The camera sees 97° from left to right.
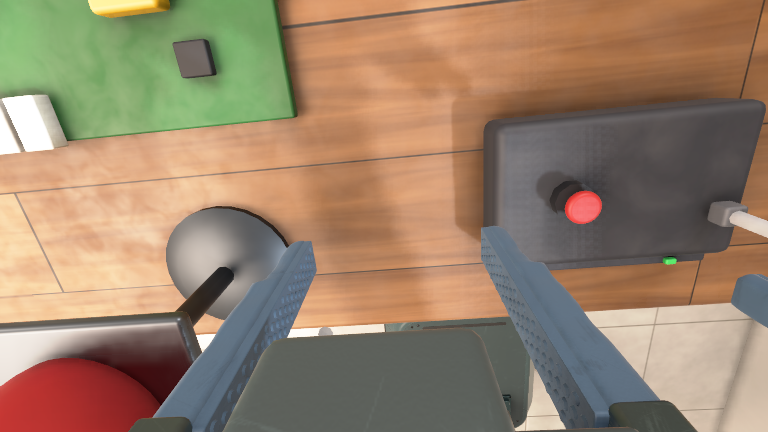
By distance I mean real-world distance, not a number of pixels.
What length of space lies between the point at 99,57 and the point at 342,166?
24.4cm

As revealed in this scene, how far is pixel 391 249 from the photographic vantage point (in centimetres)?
39.3

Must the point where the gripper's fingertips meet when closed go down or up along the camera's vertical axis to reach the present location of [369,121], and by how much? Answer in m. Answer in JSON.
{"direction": "up", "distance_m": 0.111}

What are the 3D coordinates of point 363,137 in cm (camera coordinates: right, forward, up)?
(-2.1, 35.0, 8.0)

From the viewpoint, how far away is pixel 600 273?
39.4 cm

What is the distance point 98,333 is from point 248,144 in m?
0.215

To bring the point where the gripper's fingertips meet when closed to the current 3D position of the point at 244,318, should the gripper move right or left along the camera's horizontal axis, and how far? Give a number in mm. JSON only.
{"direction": "left", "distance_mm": 51}

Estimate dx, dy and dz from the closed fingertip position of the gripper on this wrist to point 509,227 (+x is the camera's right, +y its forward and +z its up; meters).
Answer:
(0.111, 0.152, 0.006)

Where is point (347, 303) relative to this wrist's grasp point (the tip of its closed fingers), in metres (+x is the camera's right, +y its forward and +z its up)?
(-0.051, 0.252, -0.091)

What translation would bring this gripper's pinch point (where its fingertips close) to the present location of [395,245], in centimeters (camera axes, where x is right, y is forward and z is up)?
(0.7, 22.3, -1.7)

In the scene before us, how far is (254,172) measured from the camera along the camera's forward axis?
366 millimetres

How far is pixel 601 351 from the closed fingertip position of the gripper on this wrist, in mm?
98

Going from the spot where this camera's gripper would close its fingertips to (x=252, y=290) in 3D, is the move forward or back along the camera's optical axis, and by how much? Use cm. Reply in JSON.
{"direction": "back", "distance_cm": 4.1}

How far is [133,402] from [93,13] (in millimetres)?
328

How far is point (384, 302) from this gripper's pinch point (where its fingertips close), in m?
0.265

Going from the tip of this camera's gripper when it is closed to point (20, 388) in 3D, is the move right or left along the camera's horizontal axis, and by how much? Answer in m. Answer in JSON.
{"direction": "left", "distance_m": 0.197}

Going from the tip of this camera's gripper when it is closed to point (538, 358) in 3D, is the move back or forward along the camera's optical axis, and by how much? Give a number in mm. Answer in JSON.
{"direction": "back", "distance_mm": 70}

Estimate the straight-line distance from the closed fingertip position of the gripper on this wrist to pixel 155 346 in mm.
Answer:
153

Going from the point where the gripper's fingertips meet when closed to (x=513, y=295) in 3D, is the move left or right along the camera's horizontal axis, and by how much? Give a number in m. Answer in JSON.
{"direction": "right", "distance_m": 0.038}

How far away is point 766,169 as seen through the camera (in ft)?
1.136
